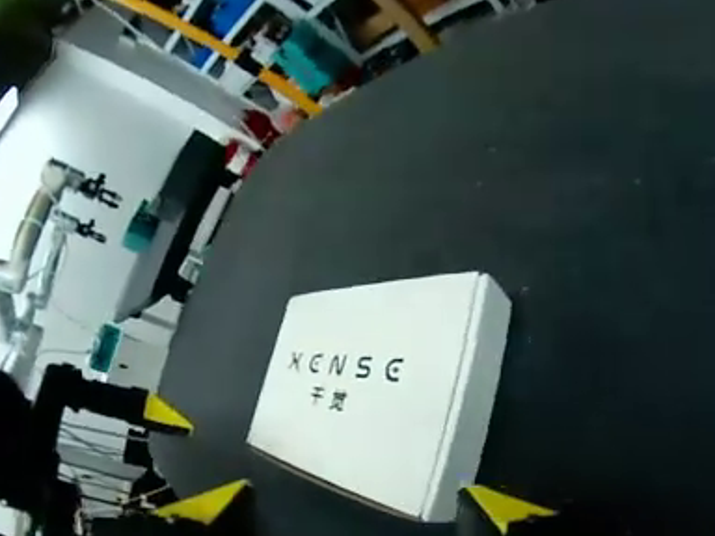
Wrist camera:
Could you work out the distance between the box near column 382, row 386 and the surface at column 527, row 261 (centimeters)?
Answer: 12.9
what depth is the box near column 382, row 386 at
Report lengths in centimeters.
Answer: 23.5
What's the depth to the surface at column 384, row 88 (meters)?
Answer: 0.561
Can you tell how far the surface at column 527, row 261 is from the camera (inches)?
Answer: 9.8
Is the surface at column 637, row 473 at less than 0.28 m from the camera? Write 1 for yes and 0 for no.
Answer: 1
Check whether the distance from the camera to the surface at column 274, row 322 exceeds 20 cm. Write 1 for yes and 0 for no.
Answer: 1
